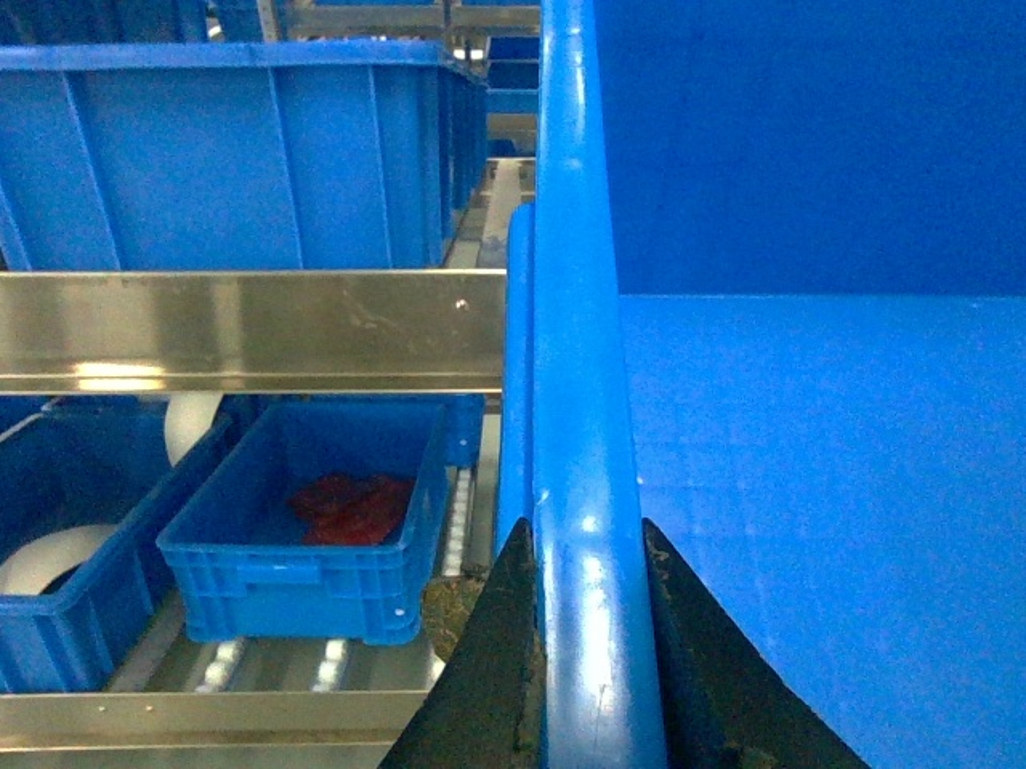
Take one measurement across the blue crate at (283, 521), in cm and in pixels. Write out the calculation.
Physical size ≈ 35.4 cm
Edges: (173, 521), (443, 521)
Size in pixels = 443 - 173 = 270 px
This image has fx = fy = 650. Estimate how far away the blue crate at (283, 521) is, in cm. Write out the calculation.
Depth = focal length × physical size / size in pixels = 650 × 35.4 / 270 = 85.2 cm
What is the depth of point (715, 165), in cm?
26.2
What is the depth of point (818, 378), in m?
0.291
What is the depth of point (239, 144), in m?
0.434
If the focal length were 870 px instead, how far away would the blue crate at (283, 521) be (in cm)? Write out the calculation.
Depth = focal length × physical size / size in pixels = 870 × 35.4 / 270 = 114.1 cm
